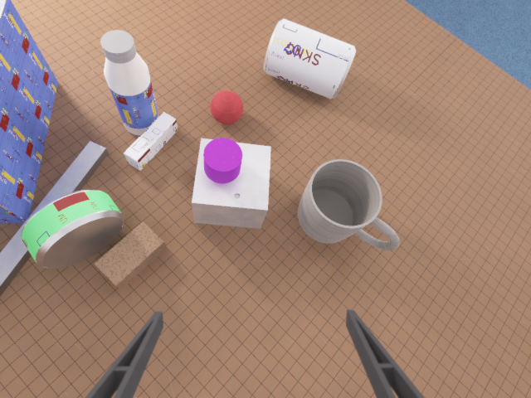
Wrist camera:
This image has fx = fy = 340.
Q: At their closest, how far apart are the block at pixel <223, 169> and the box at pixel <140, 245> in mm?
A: 42
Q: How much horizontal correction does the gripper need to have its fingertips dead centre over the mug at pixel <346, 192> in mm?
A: 184
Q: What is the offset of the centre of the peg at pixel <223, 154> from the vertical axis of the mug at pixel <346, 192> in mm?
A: 134
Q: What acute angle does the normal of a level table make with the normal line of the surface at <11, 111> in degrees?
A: 90
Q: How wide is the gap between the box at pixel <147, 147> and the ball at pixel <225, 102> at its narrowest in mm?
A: 46
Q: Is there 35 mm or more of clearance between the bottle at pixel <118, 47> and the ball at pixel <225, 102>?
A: yes
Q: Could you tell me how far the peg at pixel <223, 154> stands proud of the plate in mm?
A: 27
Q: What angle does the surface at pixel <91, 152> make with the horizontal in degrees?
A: 0
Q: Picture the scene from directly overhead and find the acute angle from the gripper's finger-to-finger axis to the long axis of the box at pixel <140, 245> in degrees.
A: 48
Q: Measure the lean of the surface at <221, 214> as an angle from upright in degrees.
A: 0
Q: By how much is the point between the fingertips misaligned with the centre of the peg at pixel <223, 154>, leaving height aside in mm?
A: 167
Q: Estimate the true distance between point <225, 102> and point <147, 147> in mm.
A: 109
